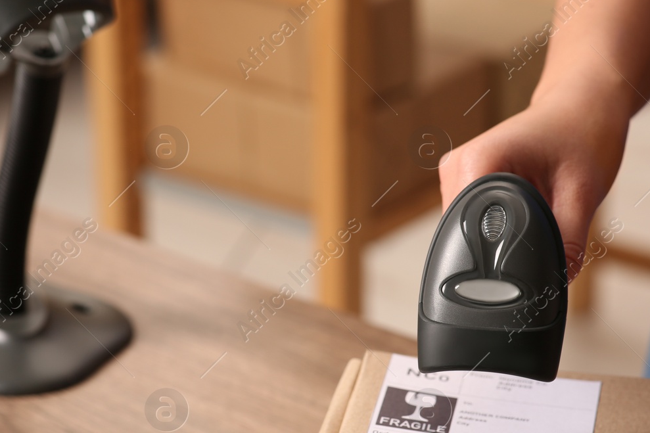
Distance of the cardboard box on shelf located at (285, 128) from the lens? Answer in centimeters. Use a full sentence.
Answer: The cardboard box on shelf located at (285, 128) sits 198 centimeters from the camera.
How far does the cardboard box on shelf located at (285, 128) sit from the barcode scanner located at (494, 284)? Answer in centimeters. Use a full sentence.
Answer: The barcode scanner located at (494, 284) and the cardboard box on shelf located at (285, 128) sit about 130 centimeters from each other.
Looking at the picture, what's the actual width of the barcode scanner located at (494, 284)? Answer in centimeters. Use a full sentence.
Answer: Edge to edge, the barcode scanner located at (494, 284) spans 6 centimeters.
